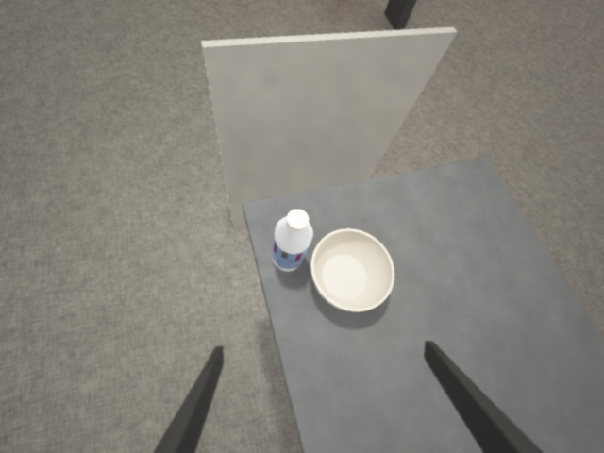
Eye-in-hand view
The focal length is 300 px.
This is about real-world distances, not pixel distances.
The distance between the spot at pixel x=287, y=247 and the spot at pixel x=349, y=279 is 0.168 metres.
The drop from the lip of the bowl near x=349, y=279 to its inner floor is 0.056 metres.
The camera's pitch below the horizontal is 64°.
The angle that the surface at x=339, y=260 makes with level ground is 1°.
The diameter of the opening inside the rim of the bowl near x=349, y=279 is 0.137 metres.
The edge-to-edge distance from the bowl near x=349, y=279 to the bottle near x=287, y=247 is 0.012 metres.
